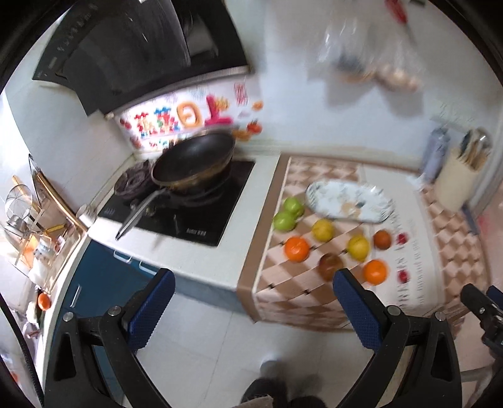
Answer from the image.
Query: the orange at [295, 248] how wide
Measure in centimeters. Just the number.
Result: 5.7
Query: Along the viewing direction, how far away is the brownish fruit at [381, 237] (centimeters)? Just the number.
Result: 40.5
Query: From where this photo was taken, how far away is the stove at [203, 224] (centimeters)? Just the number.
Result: 57.3
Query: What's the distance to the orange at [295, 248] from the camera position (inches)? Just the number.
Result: 17.0
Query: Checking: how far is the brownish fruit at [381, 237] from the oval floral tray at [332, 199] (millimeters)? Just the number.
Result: 198
